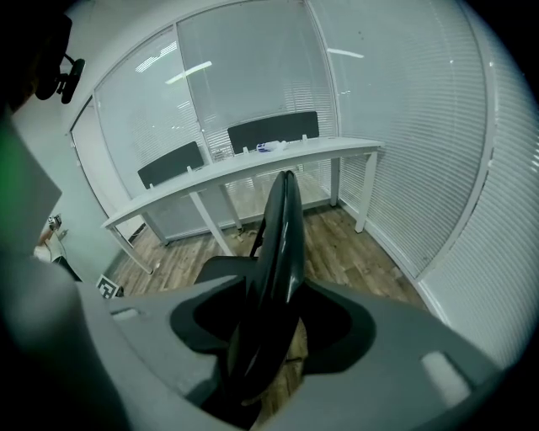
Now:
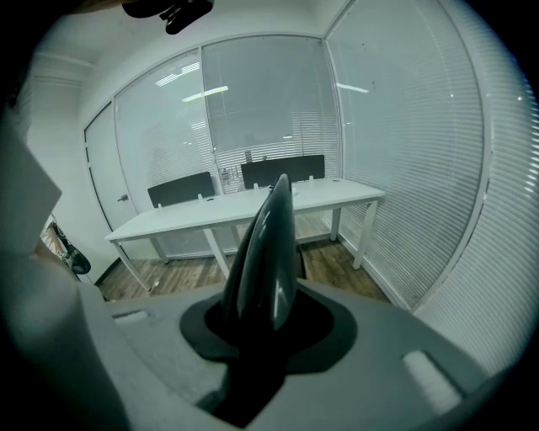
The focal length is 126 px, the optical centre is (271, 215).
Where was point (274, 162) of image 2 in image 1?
[263, 123]
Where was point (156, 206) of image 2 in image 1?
[148, 187]
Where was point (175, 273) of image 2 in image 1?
[175, 252]
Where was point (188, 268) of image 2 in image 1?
[187, 246]
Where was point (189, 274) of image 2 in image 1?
[188, 251]
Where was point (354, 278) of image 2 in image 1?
[357, 241]
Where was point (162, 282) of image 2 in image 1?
[162, 263]
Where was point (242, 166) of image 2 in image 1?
[229, 130]
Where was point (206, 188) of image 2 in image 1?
[195, 160]
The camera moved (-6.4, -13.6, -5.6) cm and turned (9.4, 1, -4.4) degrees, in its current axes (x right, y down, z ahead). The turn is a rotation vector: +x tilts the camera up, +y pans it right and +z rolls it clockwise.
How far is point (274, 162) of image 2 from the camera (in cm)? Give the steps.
Match in image 1: (263, 123)
Lens distortion: too large to triangulate
Depth ≈ 109.6 cm
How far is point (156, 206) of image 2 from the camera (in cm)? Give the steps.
Match in image 1: (148, 187)
Lens distortion: too large to triangulate
Depth ≈ 113.4 cm
